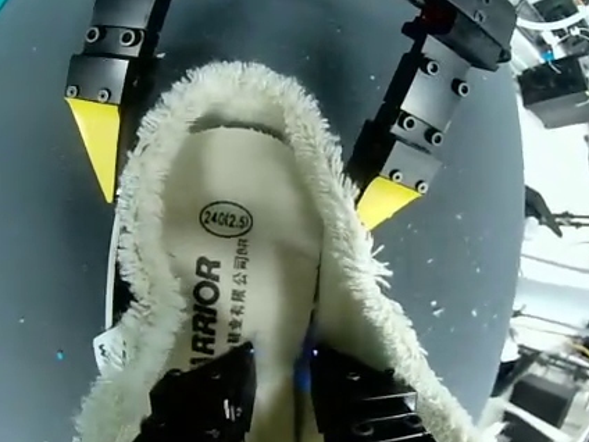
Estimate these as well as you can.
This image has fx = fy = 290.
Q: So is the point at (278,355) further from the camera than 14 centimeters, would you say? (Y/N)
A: N
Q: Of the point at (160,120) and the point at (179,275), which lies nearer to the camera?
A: The point at (160,120) is the nearer one.
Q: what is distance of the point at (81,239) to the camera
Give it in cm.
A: I'd say 9.6 centimeters.
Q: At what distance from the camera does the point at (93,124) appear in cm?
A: Close to 6.8 centimeters.
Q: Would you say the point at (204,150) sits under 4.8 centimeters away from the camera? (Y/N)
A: N
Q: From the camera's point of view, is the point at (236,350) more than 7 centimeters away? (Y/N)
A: Y
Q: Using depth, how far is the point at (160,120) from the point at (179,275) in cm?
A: Best guess: 4.9 centimeters.
